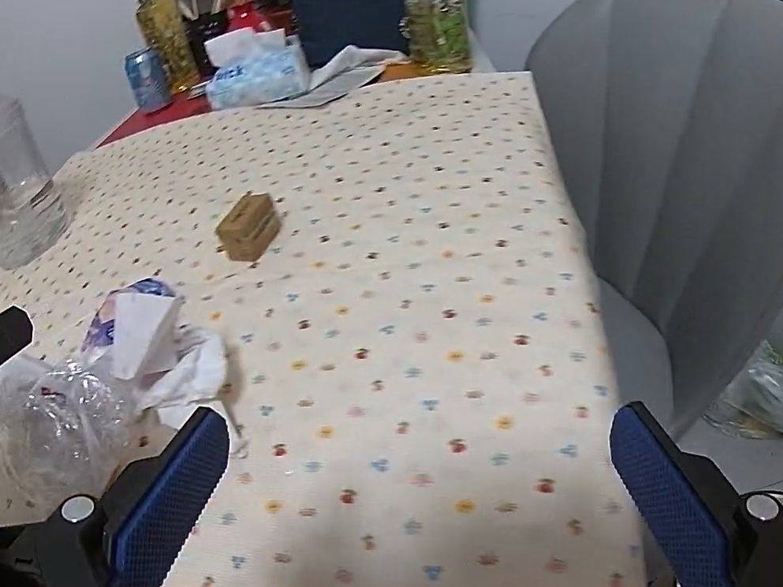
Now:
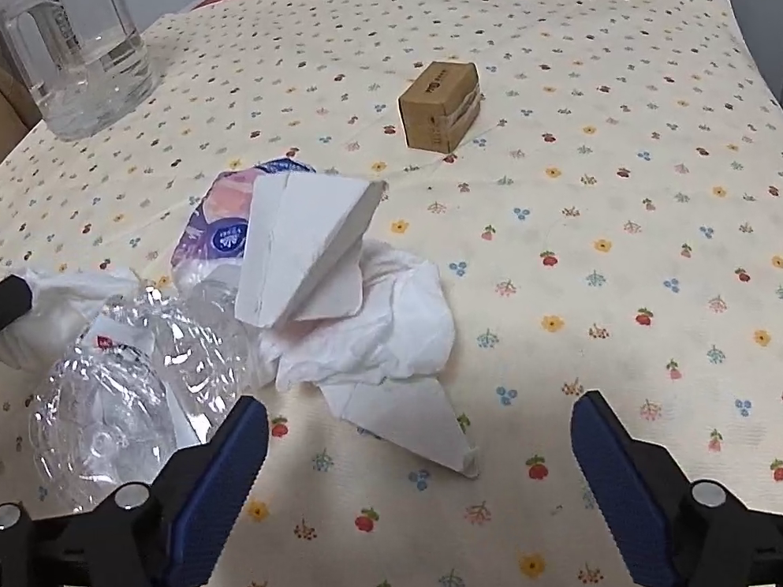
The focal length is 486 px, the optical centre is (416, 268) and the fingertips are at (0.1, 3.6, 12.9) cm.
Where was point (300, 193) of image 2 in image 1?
[140, 304]
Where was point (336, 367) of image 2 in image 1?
[161, 397]
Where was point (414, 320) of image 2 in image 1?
[207, 369]
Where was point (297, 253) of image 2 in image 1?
[142, 338]
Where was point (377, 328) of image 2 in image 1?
[181, 374]
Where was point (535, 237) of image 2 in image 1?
[298, 311]
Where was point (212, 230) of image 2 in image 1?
[104, 328]
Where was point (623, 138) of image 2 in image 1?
[381, 228]
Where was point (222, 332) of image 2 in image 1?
[108, 384]
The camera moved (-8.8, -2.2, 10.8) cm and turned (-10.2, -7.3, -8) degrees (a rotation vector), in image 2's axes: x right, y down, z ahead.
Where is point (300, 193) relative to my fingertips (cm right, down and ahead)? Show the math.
In image 1: (140, 304)
Lens distortion: too large to triangulate
Depth ≈ 14.2 cm
Right of the camera ≈ -3.5 cm
Down from the camera ≈ -2.3 cm
Offset = (right, down, depth) - fingertips = (-3.5, -2.3, 14.2) - (0.1, 3.6, 12.9) = (-3.6, -5.9, 1.3) cm
Between the fingers? no
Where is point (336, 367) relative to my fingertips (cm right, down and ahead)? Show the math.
In image 1: (161, 397)
Lens distortion: too large to triangulate
Depth ≈ 14.8 cm
Right of the camera = (x - centre x) × depth / focal length = (336 - 416) × 14.8 / 486 = -2.4 cm
Down from the camera = (y - centre y) × depth / focal length = (367 - 268) × 14.8 / 486 = 3.0 cm
Offset = (right, down, depth) - fingertips = (-2.4, 3.0, 14.8) - (0.1, 3.6, 12.9) = (-2.5, -0.6, 1.9) cm
Between the fingers? no
